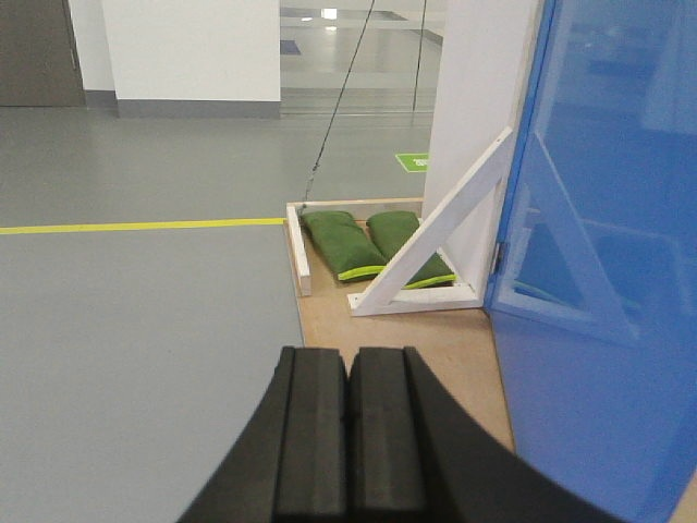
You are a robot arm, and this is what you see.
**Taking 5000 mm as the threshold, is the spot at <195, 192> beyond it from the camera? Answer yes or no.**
no

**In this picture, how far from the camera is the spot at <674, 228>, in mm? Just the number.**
625

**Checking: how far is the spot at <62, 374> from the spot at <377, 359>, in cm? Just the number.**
149.1

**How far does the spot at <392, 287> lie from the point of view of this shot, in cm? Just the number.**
158.8

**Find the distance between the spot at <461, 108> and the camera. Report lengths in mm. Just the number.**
1737

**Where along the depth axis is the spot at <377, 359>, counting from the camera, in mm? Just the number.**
117

